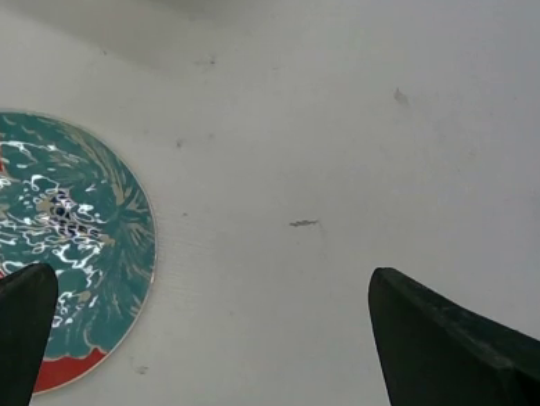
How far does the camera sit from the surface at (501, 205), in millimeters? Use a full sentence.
The estimated depth of the surface at (501, 205) from the camera is 558 mm.
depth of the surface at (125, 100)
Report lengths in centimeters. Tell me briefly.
The surface at (125, 100) sits 46.0 cm from the camera.
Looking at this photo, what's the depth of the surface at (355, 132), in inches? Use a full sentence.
From the lens, the surface at (355, 132) is about 20.6 in away.
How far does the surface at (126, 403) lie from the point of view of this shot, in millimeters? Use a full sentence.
The surface at (126, 403) appears at a camera distance of 404 mm.
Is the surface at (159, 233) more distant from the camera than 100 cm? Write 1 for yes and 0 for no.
0
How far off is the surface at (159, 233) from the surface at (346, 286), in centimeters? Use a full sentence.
The segment joining the surface at (346, 286) and the surface at (159, 233) has a length of 17.1 cm.
